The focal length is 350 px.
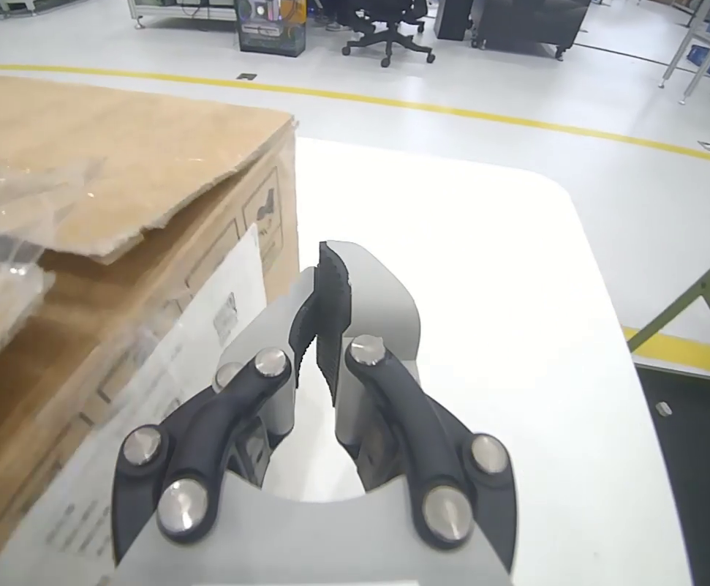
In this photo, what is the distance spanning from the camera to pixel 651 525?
21.4cm

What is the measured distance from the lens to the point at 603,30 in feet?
11.90

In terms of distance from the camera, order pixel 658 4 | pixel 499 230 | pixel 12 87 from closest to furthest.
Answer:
pixel 12 87
pixel 499 230
pixel 658 4

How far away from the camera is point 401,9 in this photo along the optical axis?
91.74 inches

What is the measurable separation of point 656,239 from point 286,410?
1.83 m

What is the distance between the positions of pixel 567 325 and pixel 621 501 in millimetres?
131

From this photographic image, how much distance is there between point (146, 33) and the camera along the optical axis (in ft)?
8.66

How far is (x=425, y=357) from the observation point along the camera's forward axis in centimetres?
27.6

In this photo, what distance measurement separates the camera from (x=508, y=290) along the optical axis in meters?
0.32

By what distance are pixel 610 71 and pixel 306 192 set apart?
141.82 inches

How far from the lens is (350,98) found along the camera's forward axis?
202.9 cm

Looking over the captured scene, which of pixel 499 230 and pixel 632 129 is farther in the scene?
pixel 632 129

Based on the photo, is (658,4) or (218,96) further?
(658,4)

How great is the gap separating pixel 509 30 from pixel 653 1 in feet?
14.28

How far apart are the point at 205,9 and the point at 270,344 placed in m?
3.64

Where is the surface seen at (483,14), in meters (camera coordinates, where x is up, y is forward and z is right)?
(2.196, 2.652, 1.024)

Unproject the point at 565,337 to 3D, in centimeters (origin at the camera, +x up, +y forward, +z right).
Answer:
(-3.7, 29.7, 16.9)

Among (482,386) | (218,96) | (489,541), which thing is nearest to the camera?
(489,541)

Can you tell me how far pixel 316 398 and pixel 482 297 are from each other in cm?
16.9

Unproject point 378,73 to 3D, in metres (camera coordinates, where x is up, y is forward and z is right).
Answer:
(1.494, 2.311, 0.151)

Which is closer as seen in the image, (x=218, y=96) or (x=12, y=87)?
(x=12, y=87)

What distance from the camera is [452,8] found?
2792 millimetres

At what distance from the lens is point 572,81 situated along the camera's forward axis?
8.253 feet
